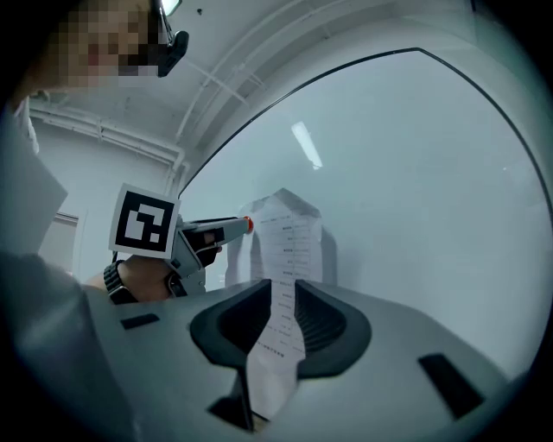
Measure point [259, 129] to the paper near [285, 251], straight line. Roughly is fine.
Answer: 30 cm
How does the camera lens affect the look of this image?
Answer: The wide fisheye lens bends straight lines and leaves the corners dark.
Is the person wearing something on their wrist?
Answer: Yes, a dark watch or band.
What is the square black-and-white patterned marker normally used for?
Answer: Tracking position with a camera
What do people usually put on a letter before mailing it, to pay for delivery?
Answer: A postage stamp
